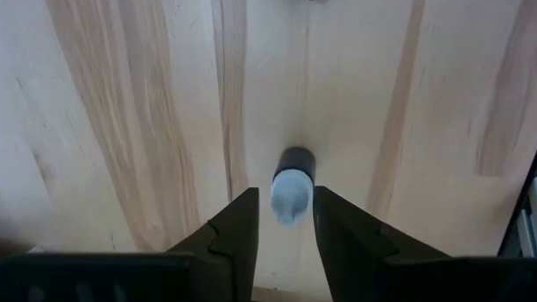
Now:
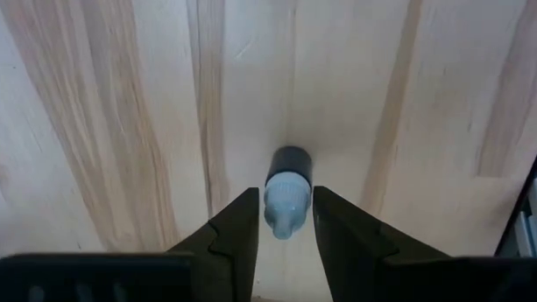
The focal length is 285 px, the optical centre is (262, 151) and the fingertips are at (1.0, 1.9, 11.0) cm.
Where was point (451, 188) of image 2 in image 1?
[454, 187]
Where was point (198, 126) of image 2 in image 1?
[221, 128]
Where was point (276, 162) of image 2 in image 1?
[283, 160]
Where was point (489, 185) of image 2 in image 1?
[489, 184]
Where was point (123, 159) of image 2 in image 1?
[154, 158]
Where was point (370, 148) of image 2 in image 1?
[376, 148]
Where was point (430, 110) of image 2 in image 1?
[432, 114]
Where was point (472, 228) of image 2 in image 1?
[474, 226]
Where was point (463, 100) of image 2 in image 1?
[463, 105]
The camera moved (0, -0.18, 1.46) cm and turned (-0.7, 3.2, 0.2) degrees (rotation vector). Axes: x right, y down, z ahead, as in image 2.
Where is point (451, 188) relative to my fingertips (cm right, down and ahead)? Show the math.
Match in image 1: (454, 187)
Lens distortion: small
Without the rotation = (454, 187) rotated by (0.7, -3.2, -0.2) degrees = (432, 182)
Shift in x = 432 - 451 = -19 px
Pixels from centre = 432 - 262 = 170 px
Depth = (focal length * move right - pixels from centre * move ahead) / shift = (285 * 0 - 170 * 1.46) / (-19) = (0 - 248.2) / (-19) = -248.2 / (-19) = 13.1 cm
Right of the camera = (x - centre x) * depth / focal length = (451 - 262) * 13.1 / 285 = 8.7 cm
Down from the camera = (y - centre y) * depth / focal length = (188 - 151) * 13.1 / 285 = 1.7 cm
From the fingertips = (right, down, depth) - fingertips = (8.7, 1.7, 13.1) - (1.0, 1.9, 11.0) = (7.7, -0.2, 2.1) cm
Between the fingers? no
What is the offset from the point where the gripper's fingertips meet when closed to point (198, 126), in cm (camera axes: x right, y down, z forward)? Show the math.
Match in image 1: (221, 128)
Lens distortion: small
Without the rotation = (221, 128) rotated by (0.7, -3.2, -0.2) degrees = (204, 124)
Shift in x = 204 - 198 = 6 px, too small to triangulate
Depth ≈ 13.5 cm
Right of the camera = (x - centre x) * depth / focal length = (198 - 262) * 13.5 / 285 = -3.0 cm
Down from the camera = (y - centre y) * depth / focal length = (126 - 151) * 13.5 / 285 = -1.2 cm
From the fingertips = (right, down, depth) - fingertips = (-3.0, -1.2, 13.5) - (1.0, 1.9, 11.0) = (-4.0, -3.1, 2.5) cm
Between the fingers? no
